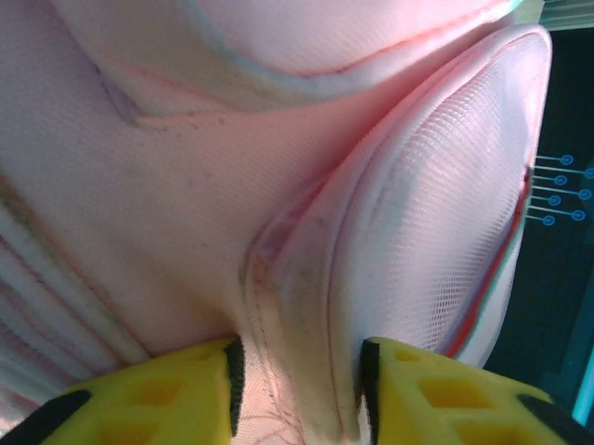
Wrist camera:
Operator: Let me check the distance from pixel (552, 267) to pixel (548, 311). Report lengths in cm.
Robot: 7.8cm.
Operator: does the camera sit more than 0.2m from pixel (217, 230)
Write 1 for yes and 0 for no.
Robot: 0
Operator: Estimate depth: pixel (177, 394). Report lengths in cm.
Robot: 6.4cm.
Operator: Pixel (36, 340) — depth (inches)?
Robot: 2.9in.
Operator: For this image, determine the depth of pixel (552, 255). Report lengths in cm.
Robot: 63.5cm.
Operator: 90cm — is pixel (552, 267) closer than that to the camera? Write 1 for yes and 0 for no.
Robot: 1
